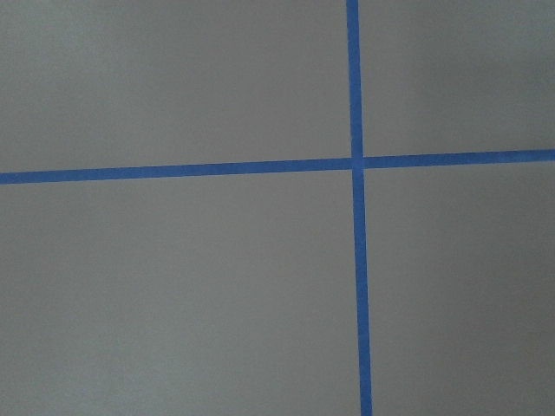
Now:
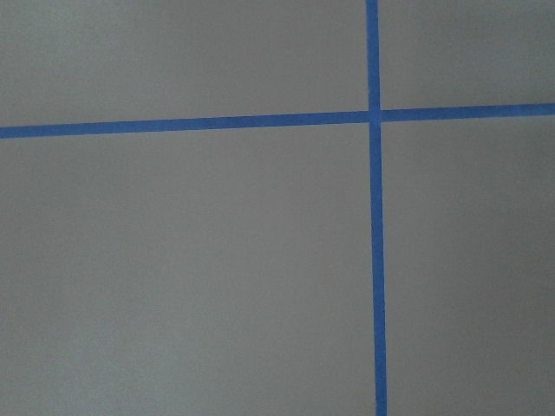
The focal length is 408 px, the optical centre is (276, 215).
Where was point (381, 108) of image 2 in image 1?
[364, 156]
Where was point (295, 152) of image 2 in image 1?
[279, 198]
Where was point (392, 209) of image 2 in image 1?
[376, 254]
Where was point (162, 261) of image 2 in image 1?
[149, 304]
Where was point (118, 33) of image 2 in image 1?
[105, 81]
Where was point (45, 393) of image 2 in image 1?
out of view
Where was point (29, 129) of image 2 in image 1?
[19, 175]
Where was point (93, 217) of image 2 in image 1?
[81, 261]
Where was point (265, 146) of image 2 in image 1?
[250, 192]
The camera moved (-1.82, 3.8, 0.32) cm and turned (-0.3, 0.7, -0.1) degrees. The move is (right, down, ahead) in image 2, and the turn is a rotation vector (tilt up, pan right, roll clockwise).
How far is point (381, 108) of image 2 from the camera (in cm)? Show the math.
Match in image 1: (364, 156)
Lens distortion: small
Without the rotation = (364, 156) rotated by (0.3, -0.7, 0.1) degrees = (359, 154)
Disparity in y = 154 - 108 = 46 px
Pixels from centre = 154 - 215 = -61 px
Depth = (focal length * move down - pixels from centre * move ahead) / disparity = (408 * 3.8 - (-61) * 0.32) / 46 = (1550.4 - (-19.52)) / 46 = 1569.92 / 46 = 34.1 cm
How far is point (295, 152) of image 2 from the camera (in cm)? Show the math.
Match in image 1: (279, 198)
Lens distortion: small
Without the rotation = (279, 198) rotated by (0.3, -0.7, 0.1) degrees = (274, 196)
Disparity in y = 196 - 152 = 44 px
Pixels from centre = 196 - 215 = -19 px
Depth = (focal length * move down - pixels from centre * move ahead) / disparity = (408 * 3.8 - (-19) * 0.32) / 44 = (1550.4 - (-6.08)) / 44 = 1556.48 / 44 = 35.4 cm
